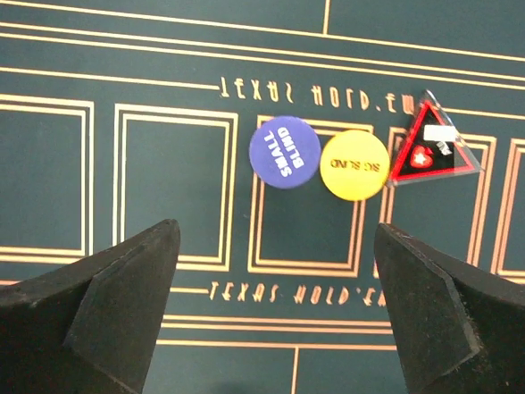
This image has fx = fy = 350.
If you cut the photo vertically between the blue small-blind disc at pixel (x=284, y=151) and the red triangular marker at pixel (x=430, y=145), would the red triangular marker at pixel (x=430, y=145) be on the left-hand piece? no
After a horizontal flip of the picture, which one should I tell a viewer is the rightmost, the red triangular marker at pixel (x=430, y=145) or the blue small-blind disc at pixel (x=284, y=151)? the blue small-blind disc
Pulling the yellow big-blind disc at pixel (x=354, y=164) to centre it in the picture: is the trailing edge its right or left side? right
